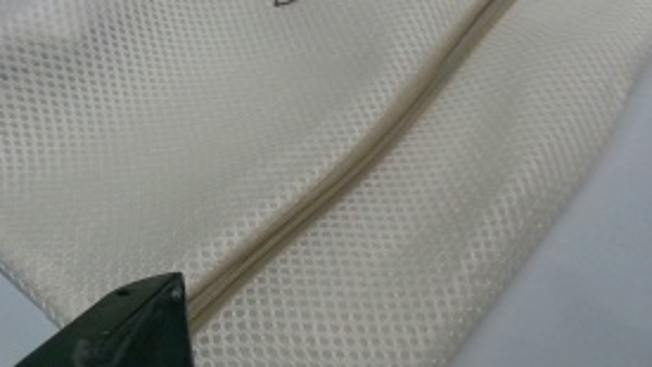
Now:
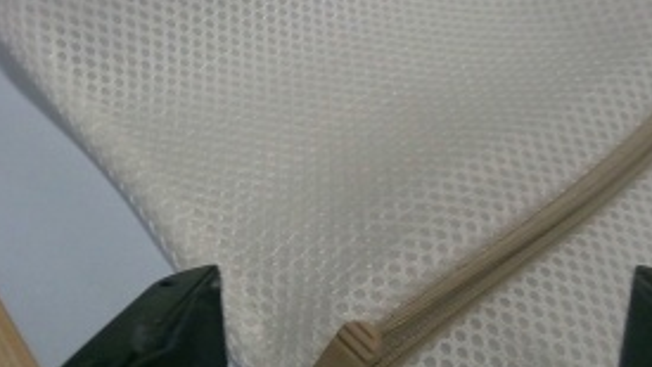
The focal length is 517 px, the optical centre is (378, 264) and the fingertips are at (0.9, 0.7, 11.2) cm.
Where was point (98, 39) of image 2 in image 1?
out of view
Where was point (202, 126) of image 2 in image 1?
[48, 195]
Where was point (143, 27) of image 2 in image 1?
out of view
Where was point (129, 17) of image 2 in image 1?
out of view
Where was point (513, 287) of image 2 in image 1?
[291, 248]
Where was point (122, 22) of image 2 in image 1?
out of view
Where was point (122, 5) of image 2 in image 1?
out of view
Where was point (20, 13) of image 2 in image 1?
out of view
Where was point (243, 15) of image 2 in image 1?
[74, 108]
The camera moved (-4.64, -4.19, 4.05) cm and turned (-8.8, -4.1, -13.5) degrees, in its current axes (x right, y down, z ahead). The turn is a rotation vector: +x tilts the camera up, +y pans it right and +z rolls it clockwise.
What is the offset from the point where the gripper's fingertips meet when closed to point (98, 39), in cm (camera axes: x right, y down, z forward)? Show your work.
In image 1: out of view, so can't triangulate
Depth ≈ 15.8 cm
Right of the camera = (x − centre x) × depth / focal length = (98 − 378) × 15.8 / 517 = -8.6 cm
Down from the camera = (y − centre y) × depth / focal length = (39 − 264) × 15.8 / 517 = -6.9 cm
Offset = (right, down, depth) − fingertips = (-8.6, -6.9, 15.8) − (0.9, 0.7, 11.2) = (-9.5, -7.6, 4.6) cm
If I closed now, would that point be between the fingertips? no
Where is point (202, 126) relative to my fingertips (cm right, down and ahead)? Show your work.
In image 1: (48, 195)
Lens distortion: small
Corrected for the turn = (48, 195) rotated by (8.8, 4.1, 13.5) degrees = (119, 45)
Parallax in x = 119 − 202 = -83 px
Pixels from centre = 119 − 378 = -259 px
Depth = (focal length × move right − pixels from centre × move ahead) / parallax = (517 × (-4.64) − (-259) × 4.05) / (-83) = (-2398.88 − (-1048.95)) / (-83) = -1349.93 / (-83) = 16.3 cm
Right of the camera = (x − centre x) × depth / focal length = (202 − 378) × 16.3 / 517 = -5.5 cm
Down from the camera = (y − centre y) × depth / focal length = (126 − 264) × 16.3 / 517 = -4.4 cm
Offset = (right, down, depth) − fingertips = (-5.5, -4.4, 16.3) − (0.9, 0.7, 11.2) = (-6.4, -5.1, 5.1) cm
If I closed now, would that point be between the fingertips? no
